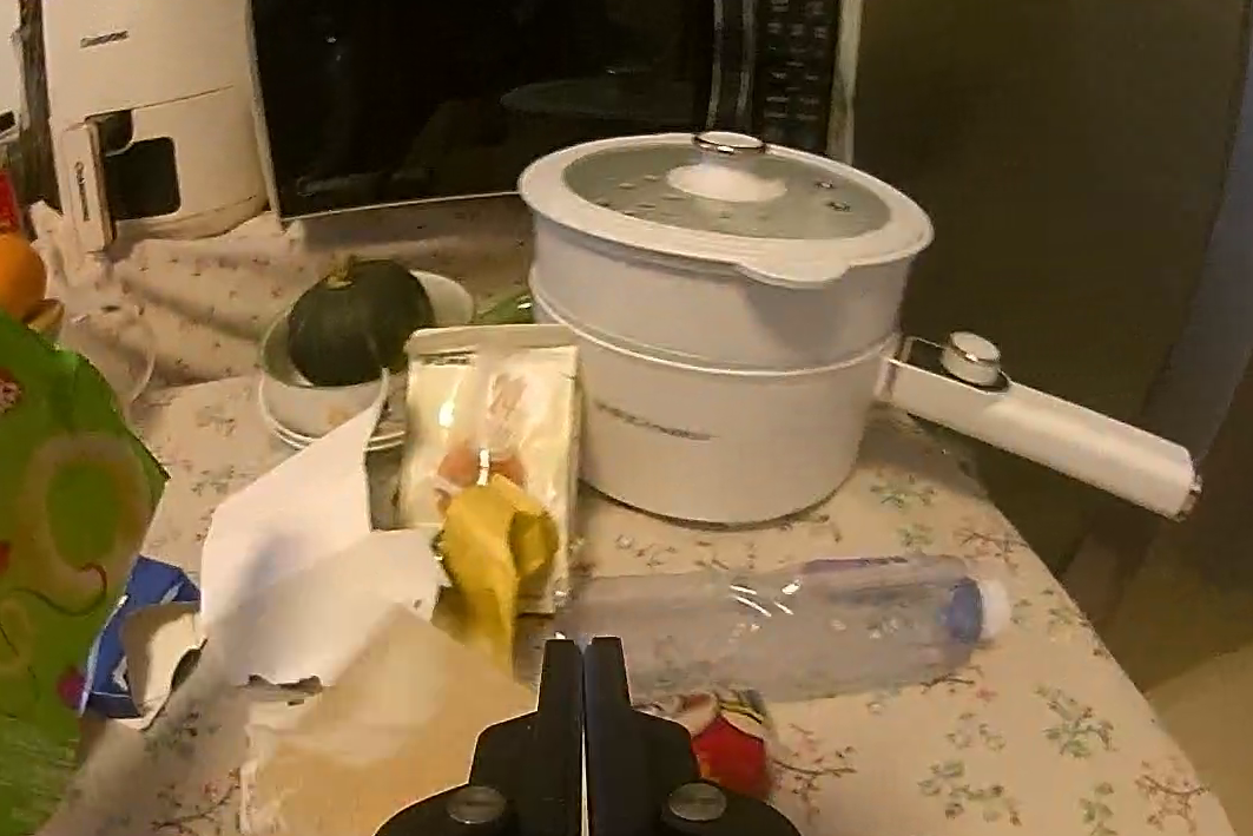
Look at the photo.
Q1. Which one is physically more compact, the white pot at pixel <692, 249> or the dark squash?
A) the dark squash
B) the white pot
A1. A

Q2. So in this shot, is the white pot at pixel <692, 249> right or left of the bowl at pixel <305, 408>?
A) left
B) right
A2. B

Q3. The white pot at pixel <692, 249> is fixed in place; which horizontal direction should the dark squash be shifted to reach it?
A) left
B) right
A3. B

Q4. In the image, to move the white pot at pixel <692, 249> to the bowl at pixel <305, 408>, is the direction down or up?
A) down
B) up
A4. A

